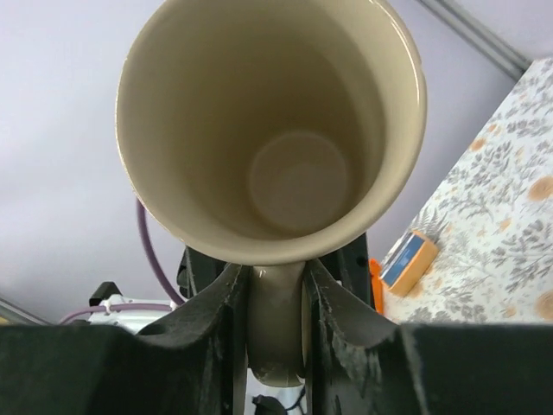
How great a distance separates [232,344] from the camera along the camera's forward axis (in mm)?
92

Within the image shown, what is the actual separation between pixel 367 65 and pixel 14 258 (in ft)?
3.065

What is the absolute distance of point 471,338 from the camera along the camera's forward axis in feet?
0.107

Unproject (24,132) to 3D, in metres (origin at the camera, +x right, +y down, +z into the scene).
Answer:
(-0.511, -0.151, 0.754)

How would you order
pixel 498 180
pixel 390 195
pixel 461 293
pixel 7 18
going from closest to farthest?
pixel 390 195 → pixel 461 293 → pixel 498 180 → pixel 7 18

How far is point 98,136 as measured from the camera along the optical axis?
2.495ft

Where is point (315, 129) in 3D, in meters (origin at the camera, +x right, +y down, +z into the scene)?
(0.018, -0.036, 0.171)

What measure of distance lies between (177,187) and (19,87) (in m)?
0.800

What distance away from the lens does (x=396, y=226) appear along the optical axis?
2.703 ft

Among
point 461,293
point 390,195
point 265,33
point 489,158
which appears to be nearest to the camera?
point 390,195

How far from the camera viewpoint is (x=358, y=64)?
5.12 inches

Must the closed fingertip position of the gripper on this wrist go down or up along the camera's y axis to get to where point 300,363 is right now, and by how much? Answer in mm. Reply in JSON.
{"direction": "down", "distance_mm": 31}

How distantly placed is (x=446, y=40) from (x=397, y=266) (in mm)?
461

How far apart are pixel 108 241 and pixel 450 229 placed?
69.0cm

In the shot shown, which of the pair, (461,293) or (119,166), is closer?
(461,293)

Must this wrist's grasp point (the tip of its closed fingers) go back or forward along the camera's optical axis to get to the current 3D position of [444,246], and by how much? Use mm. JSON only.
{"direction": "forward", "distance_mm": 474}

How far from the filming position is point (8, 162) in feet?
2.517

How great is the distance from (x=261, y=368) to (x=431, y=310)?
51.5 centimetres

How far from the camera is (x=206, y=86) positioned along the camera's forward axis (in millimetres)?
141

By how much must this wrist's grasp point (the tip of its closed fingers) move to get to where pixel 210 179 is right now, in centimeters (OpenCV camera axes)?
(-2.7, -3.1, 0.4)

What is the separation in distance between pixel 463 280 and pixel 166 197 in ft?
1.761

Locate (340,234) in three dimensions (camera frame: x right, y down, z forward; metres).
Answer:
(0.017, 0.007, 0.100)

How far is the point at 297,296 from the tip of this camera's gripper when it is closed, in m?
0.028

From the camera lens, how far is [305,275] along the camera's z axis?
0.122 meters

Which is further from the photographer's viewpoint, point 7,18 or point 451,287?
point 7,18

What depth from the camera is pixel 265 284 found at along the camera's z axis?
0.122 metres

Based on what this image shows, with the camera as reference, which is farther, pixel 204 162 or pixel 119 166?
pixel 119 166
